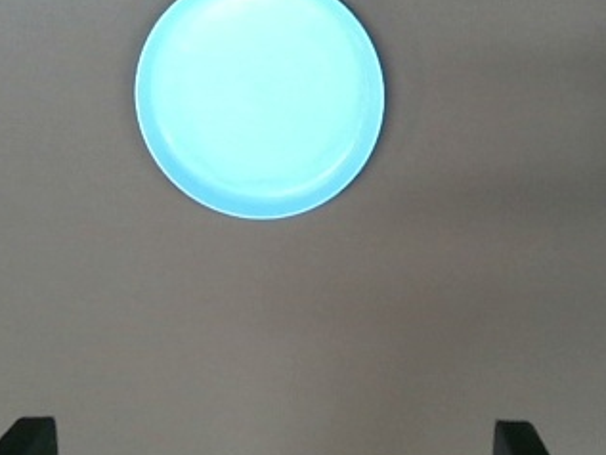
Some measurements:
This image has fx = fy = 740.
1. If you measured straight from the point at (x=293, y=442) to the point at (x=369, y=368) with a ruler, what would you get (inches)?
4 inches.
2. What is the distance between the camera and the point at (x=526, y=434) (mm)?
140 millimetres.
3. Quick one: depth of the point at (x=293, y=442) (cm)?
66 centimetres.
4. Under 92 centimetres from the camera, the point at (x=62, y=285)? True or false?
True.
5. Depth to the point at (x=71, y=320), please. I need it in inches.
25 inches.
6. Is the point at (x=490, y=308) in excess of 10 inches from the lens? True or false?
True.
